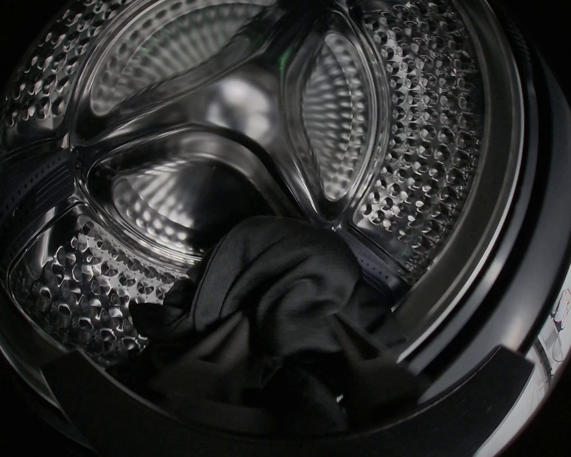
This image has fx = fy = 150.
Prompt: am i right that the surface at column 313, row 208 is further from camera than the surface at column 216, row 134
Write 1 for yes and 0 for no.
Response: 1

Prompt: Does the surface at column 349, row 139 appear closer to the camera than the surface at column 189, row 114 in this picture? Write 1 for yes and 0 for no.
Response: 0

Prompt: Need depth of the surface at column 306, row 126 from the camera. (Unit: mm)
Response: 177

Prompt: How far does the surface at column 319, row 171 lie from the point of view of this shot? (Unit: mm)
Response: 226

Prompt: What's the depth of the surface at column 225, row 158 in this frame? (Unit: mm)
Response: 166

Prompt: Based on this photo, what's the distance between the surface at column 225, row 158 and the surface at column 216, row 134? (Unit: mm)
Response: 29

